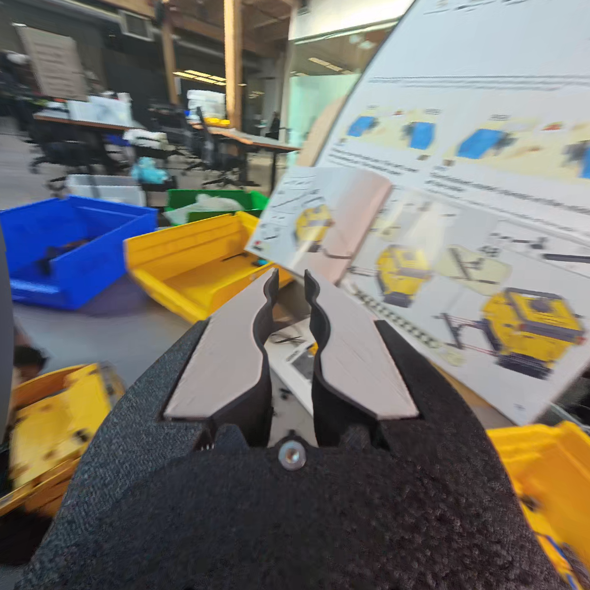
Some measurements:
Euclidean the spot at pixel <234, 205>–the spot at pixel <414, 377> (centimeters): 80
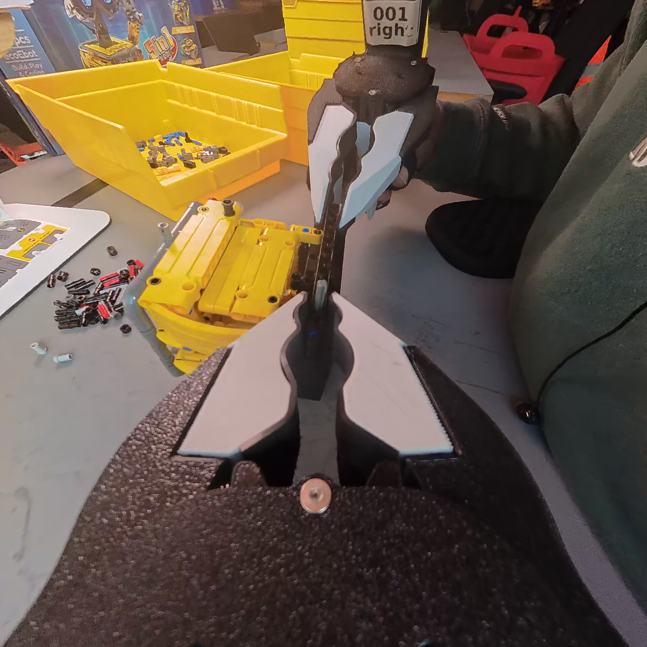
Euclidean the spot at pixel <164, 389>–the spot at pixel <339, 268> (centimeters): 15
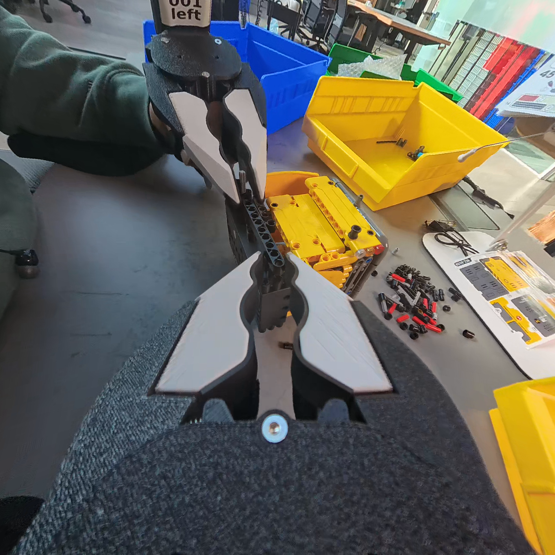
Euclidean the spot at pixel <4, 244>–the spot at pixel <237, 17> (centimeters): 311
